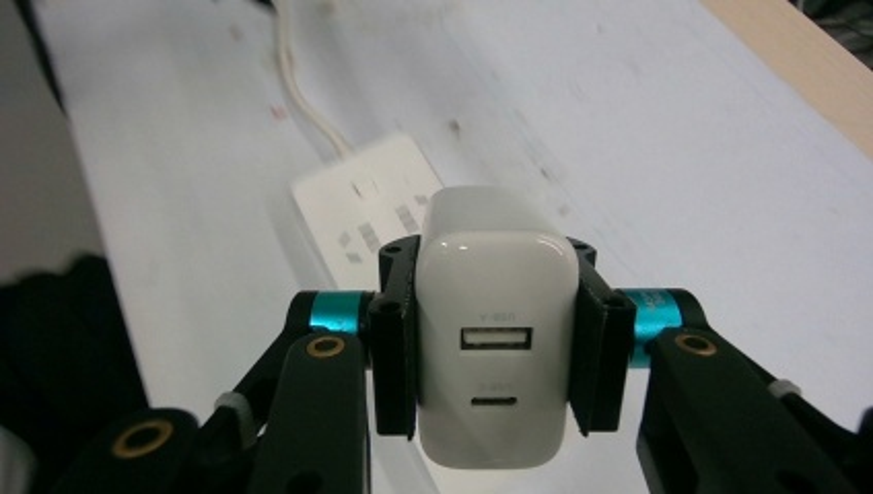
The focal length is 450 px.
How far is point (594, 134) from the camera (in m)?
0.338
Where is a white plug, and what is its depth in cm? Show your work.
Pixel: (495, 264)
Edge pixels: (421, 328), (571, 328)
Span in the image = 571 - 421 = 150 px
Actual span ≈ 2.8 cm
Distance from the camera = focal length × actual span / span in the image = 450 × 2.8 / 150 = 8.4 cm
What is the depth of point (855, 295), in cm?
26.6
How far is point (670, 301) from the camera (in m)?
0.085
